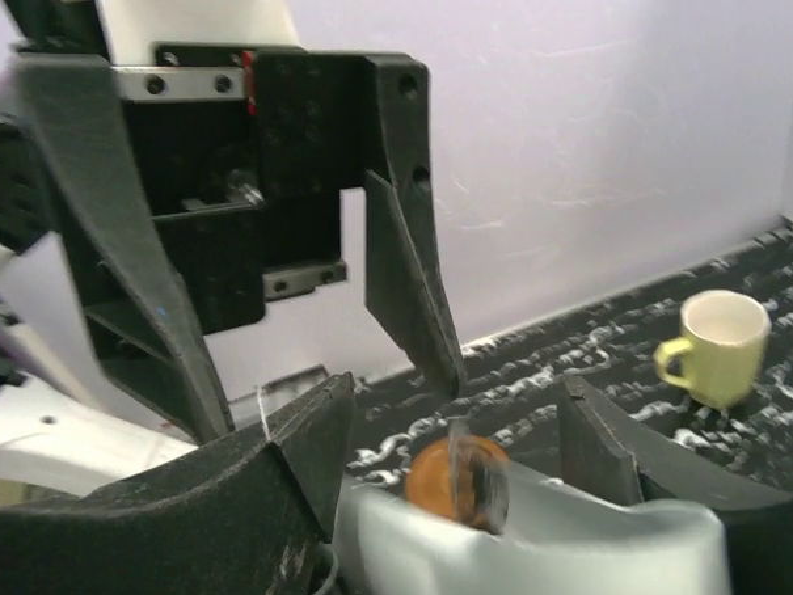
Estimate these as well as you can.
### The pale yellow-green mug is how far from the camera?
55.6 cm.

### Quick check: width of the pale yellow-green mug?
9.9 cm.

